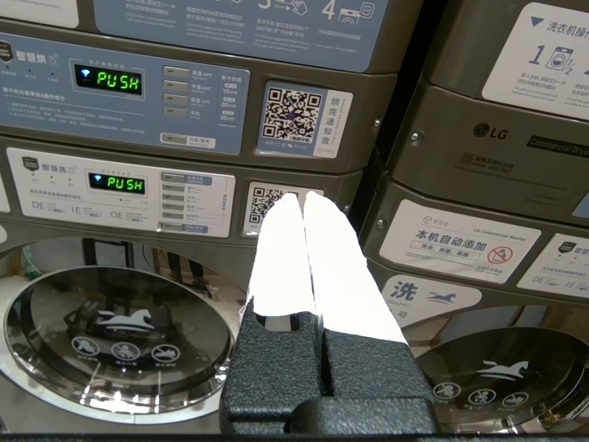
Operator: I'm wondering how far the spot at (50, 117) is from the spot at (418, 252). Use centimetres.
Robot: Close to 50.7 cm.
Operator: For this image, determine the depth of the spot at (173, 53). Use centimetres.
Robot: Depth: 40.5 cm.
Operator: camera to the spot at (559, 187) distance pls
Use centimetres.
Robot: The depth is 51.5 cm.
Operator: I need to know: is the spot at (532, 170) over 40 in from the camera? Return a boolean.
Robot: false
